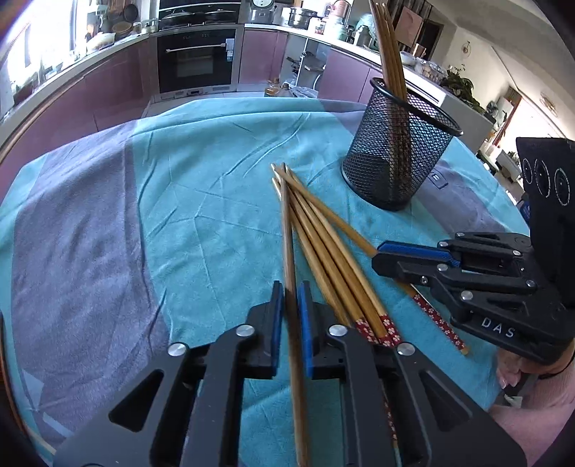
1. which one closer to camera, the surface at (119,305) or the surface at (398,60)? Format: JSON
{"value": "surface at (119,305)"}
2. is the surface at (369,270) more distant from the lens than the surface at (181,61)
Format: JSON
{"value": false}
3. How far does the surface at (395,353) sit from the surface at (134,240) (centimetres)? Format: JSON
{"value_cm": 16.1}
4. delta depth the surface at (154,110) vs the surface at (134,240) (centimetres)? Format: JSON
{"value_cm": 148.2}
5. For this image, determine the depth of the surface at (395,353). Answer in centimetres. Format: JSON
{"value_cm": 6.4}
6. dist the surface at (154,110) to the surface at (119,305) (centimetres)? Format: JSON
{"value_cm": 226.3}
